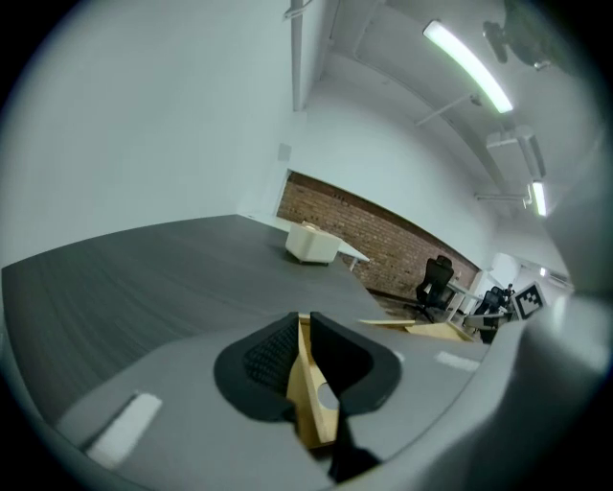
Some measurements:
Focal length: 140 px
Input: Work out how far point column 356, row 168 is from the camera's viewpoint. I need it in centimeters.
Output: 175.9 centimeters.
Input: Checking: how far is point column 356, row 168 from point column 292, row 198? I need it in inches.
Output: 38.1 inches.
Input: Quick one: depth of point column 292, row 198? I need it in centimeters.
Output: 193.4 centimeters.
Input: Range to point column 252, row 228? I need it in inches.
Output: 30.7 inches.
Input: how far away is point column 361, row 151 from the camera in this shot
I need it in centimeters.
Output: 169.8 centimeters.
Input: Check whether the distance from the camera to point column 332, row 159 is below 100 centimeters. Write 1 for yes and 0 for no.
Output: 0
